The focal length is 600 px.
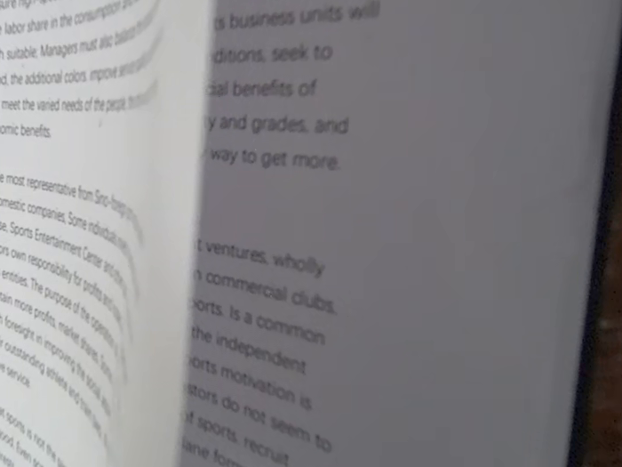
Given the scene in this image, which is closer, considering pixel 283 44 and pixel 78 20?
pixel 283 44

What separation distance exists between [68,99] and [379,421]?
10.2cm

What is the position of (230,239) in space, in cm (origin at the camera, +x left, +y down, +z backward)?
(1.8, 0.1, -13.2)

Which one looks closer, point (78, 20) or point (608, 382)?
point (608, 382)

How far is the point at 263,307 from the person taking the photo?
0.13 metres

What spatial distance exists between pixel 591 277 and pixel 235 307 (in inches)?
2.41

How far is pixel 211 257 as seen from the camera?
13.5cm

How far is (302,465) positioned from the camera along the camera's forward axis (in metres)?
0.13

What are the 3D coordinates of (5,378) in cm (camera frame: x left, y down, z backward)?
(9.0, 4.2, -16.5)

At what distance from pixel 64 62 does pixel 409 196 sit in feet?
0.30

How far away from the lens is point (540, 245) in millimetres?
116

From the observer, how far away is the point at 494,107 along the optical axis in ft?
0.38

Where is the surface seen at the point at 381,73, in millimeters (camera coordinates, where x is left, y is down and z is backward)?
(-11, -27, -119)

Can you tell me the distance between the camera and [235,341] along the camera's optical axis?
0.14m

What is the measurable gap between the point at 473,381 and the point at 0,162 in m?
0.13

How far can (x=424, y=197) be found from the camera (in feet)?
0.39

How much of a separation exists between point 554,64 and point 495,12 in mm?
12

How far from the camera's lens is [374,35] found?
0.12 meters

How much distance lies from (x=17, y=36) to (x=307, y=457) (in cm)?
12.6

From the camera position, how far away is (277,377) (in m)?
0.13
